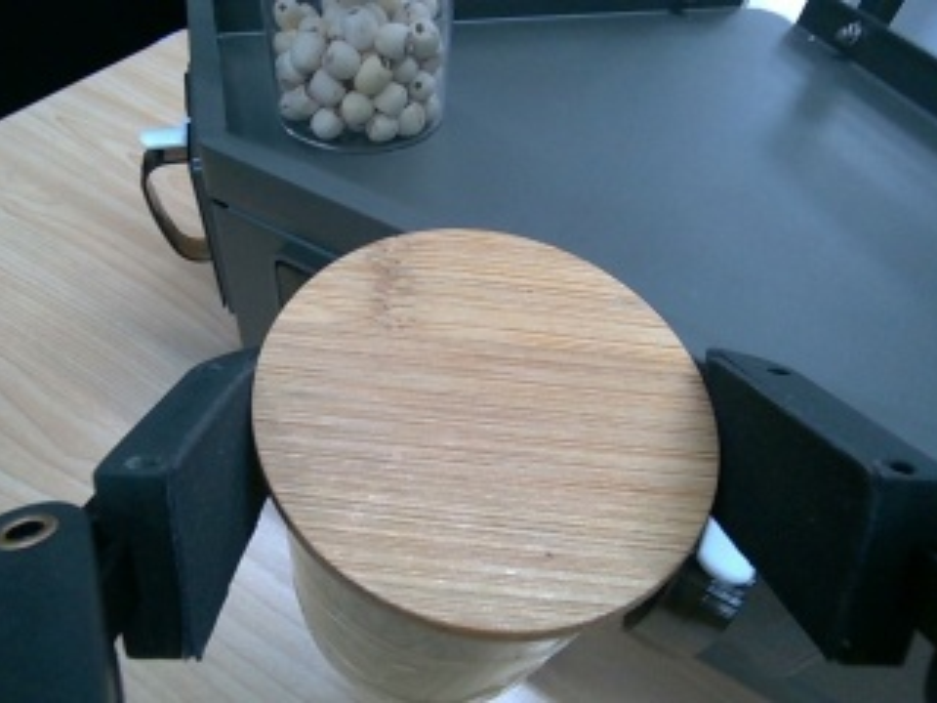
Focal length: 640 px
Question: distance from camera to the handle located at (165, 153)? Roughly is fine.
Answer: It's about 25 centimeters away.

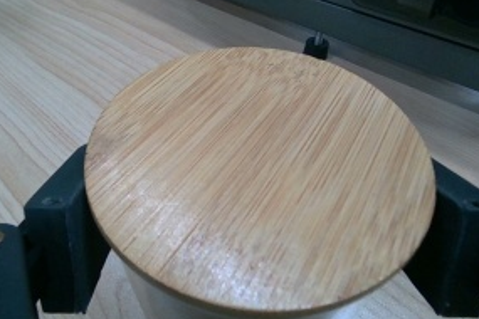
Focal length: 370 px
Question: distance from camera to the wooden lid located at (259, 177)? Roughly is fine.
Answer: It's about 6 centimeters away.

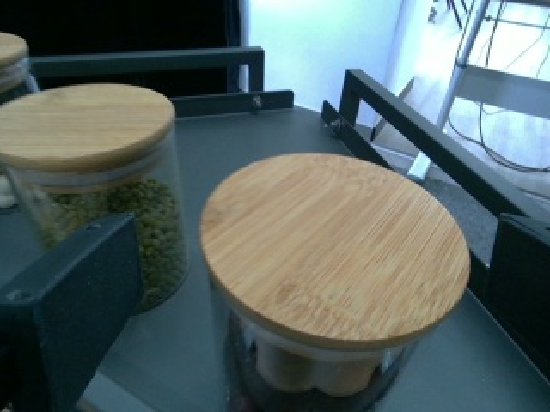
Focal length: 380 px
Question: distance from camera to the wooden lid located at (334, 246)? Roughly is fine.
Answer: It's about 9 centimeters away.

